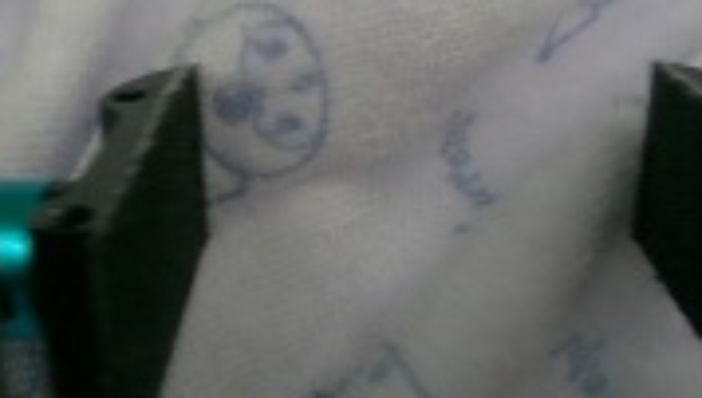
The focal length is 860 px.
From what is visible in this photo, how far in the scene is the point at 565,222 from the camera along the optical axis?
10.8 cm

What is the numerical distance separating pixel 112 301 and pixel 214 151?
4.4cm

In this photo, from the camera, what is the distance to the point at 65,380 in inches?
2.96

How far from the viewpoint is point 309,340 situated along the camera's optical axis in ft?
0.347

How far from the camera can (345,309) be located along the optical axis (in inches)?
4.22

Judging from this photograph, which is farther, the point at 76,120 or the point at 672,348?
the point at 76,120

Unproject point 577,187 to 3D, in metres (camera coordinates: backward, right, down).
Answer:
(-0.111, 0.029, -0.002)

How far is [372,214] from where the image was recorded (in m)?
0.116

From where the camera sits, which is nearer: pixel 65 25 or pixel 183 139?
pixel 183 139

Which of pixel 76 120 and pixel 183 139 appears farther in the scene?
pixel 76 120

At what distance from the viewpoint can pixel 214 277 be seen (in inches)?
4.41

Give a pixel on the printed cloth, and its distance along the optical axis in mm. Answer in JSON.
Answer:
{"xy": [427, 218], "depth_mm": 116}

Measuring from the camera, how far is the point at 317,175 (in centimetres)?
11.8

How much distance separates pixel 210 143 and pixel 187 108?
0.049 feet

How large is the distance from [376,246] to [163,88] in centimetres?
3.5

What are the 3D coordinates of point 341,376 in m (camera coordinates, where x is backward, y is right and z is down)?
(-0.105, -0.001, 0.021)

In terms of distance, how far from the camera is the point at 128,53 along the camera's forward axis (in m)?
0.129
